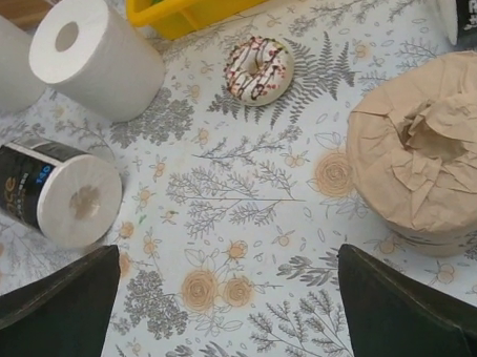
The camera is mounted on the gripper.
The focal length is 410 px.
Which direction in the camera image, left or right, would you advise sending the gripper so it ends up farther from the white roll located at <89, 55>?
right
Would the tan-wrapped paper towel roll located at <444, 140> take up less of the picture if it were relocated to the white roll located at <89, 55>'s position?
yes
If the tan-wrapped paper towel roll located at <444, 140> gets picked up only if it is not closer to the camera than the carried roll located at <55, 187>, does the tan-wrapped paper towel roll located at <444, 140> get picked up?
no
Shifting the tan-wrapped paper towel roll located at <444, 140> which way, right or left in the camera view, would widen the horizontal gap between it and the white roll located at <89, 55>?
right
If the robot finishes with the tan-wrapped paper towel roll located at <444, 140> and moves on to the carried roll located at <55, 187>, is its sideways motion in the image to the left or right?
left
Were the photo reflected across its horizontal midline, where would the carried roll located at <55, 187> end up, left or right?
left
